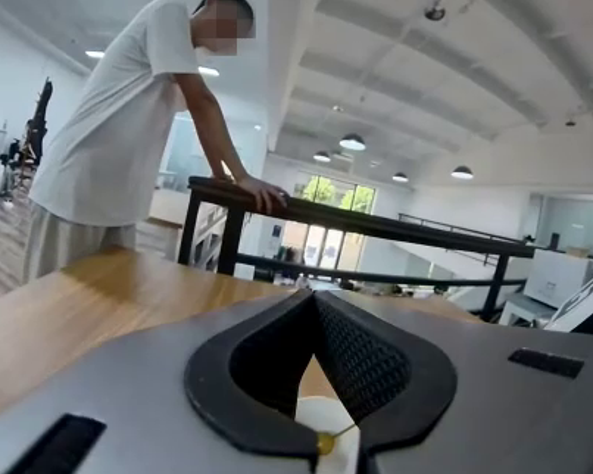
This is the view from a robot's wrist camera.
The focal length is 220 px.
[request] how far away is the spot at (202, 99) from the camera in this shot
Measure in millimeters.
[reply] About 502 mm.
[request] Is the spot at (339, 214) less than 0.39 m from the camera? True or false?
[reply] False.
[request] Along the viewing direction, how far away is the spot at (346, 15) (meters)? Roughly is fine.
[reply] About 1.91 m.
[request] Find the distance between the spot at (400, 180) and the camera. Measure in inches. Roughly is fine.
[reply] About 224 in.
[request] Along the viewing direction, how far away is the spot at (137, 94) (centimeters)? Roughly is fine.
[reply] About 40 cm.
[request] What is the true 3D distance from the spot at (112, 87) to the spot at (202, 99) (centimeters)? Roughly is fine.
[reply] About 23 cm.
